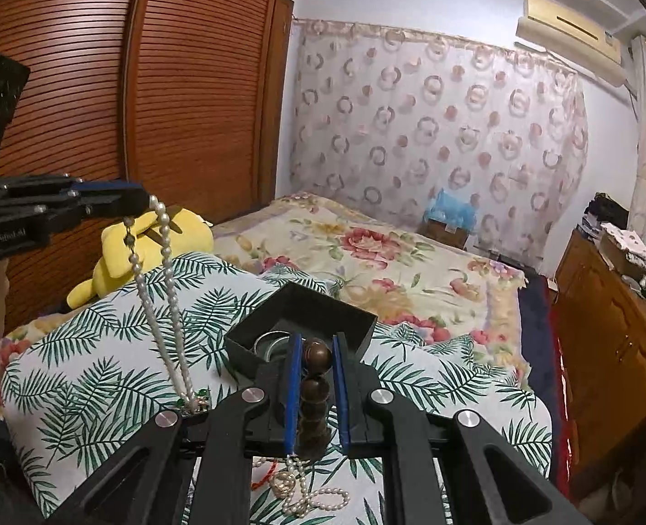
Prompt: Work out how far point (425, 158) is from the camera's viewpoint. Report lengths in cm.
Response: 185.3 cm.

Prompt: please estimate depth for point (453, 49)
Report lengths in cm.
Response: 138.3 cm.

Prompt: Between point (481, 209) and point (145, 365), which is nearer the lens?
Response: Point (145, 365).

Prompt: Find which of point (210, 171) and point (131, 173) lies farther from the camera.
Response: Point (210, 171).

